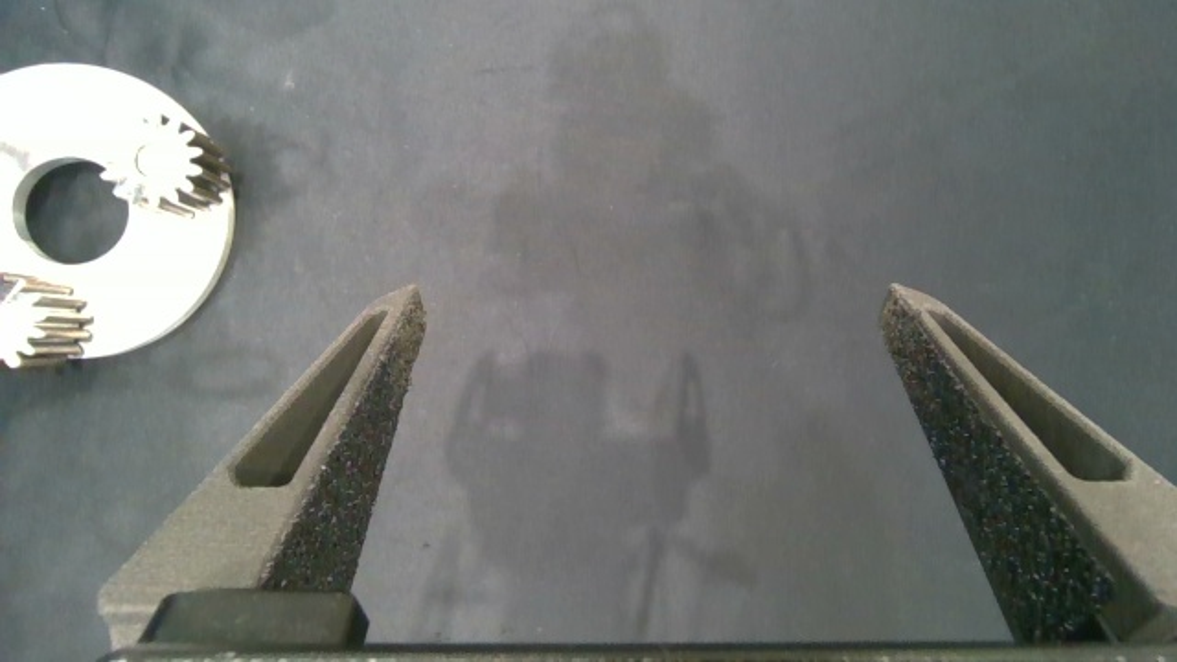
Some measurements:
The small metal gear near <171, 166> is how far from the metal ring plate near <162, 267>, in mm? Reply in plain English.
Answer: I get 47 millimeters.
